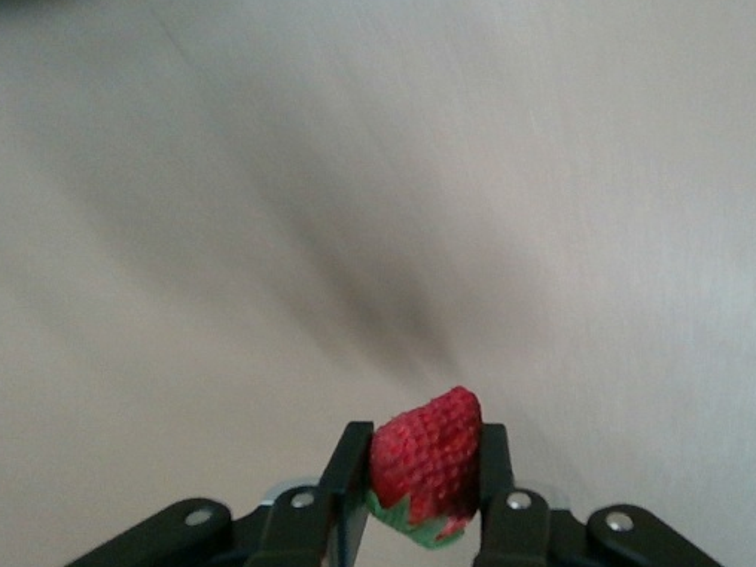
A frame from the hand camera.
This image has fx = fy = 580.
> teleop here, will the strawberry seen at (x=424, y=451) fit between the pads at 4 cm open? True or false?
true
> From this vantage point, how far off is the strawberry seen at (x=424, y=451)? Tell me briefly.
13.6 cm, roughly.
